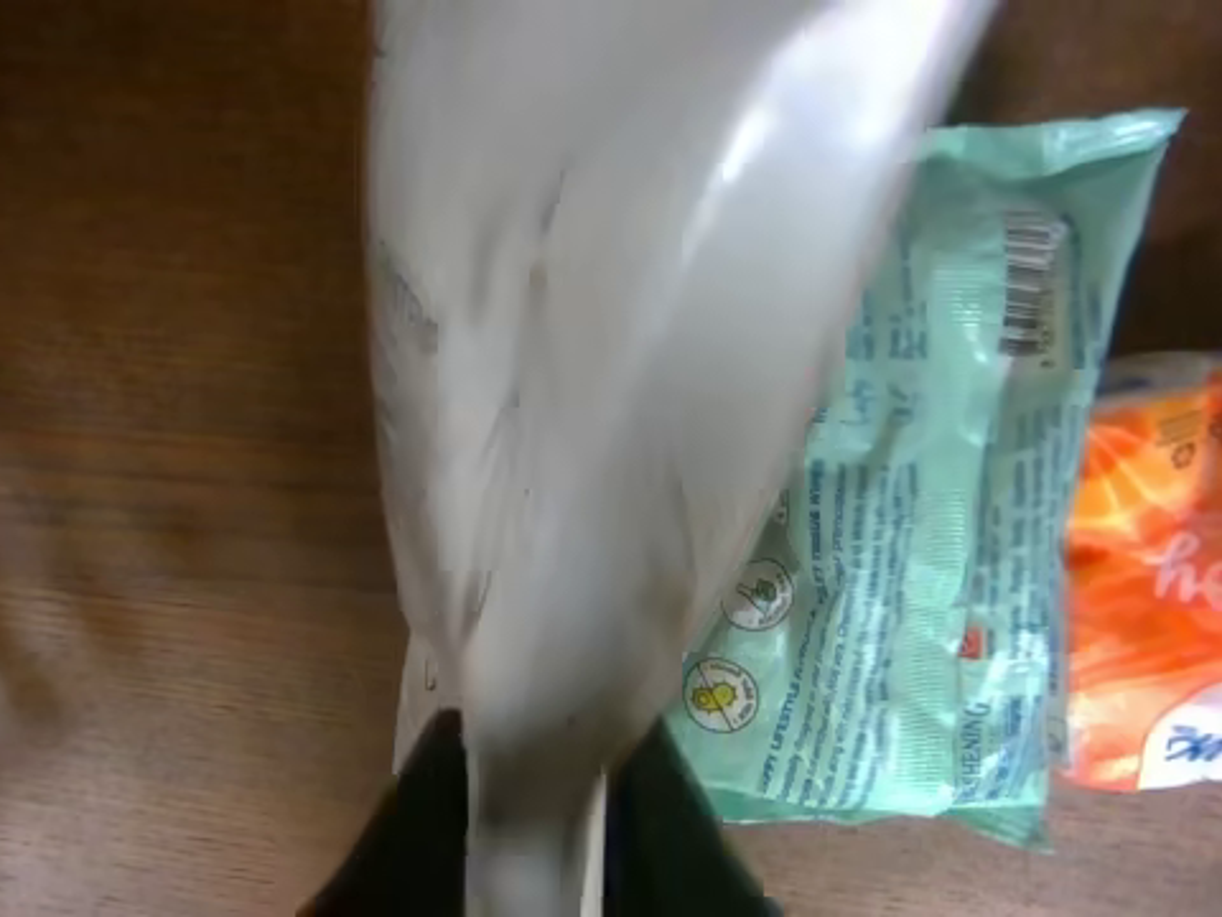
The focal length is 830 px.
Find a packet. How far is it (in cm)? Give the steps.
Location: (1200, 531)
Edge pixels: (1200, 357), (1200, 780)
Size in pixels = 780 - 357 = 423 px
Real size: about 7.4 cm
Distance from the camera = focal length * real size / size in pixels = 830 * 7.4 / 423 = 14.5 cm
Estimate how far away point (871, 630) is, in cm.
13.0
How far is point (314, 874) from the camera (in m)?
0.192
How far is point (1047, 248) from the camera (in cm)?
12.6
